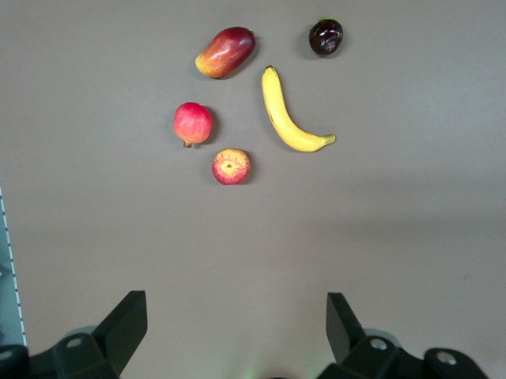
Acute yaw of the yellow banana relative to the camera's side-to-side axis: 46°
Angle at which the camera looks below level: 79°
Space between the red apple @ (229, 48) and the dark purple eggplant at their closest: 9.8 centimeters
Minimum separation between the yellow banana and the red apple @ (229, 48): 4.0 centimeters
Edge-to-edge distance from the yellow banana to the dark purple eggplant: 7.3 centimeters
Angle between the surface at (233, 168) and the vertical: 82°
